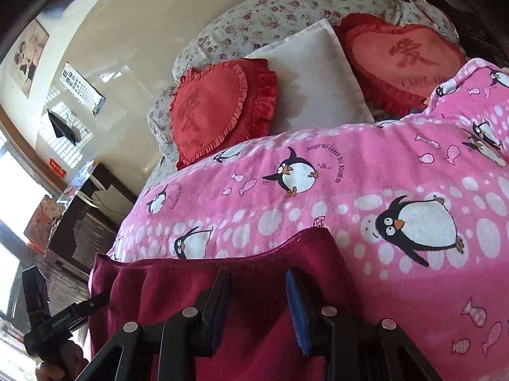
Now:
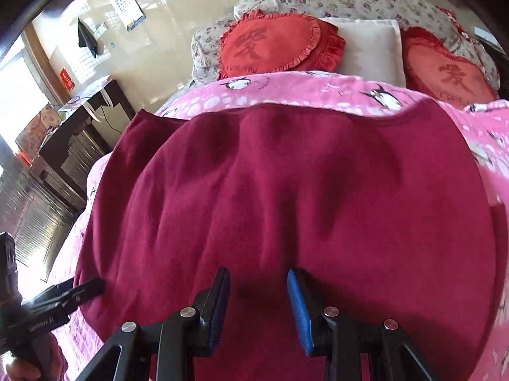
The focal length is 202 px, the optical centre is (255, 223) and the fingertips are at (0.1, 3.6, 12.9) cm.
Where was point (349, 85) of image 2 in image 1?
[254, 167]
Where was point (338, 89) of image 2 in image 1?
[241, 182]
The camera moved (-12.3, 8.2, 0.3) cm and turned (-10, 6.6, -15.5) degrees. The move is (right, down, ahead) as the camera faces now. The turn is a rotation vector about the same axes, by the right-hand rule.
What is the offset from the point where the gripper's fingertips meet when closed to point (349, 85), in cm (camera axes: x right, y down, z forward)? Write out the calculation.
In image 1: (254, 167)
Lens distortion: too large to triangulate
Estimated depth ≈ 19.3 cm
Right of the camera ≈ 12.0 cm
Down from the camera ≈ -17.7 cm
Offset = (right, down, depth) - fingertips = (12.0, -17.7, 19.3) - (0.1, 3.6, 12.9) = (11.9, -21.3, 6.4) cm
Between the fingers? no
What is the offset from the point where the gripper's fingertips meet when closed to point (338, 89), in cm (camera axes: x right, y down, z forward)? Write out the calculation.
In image 1: (241, 182)
Lens distortion: too large to triangulate
Estimated depth ≈ 19.2 cm
Right of the camera ≈ 10.2 cm
Down from the camera ≈ -16.5 cm
Offset = (right, down, depth) - fingertips = (10.2, -16.5, 19.2) - (0.1, 3.6, 12.9) = (10.1, -20.1, 6.3) cm
Between the fingers? no
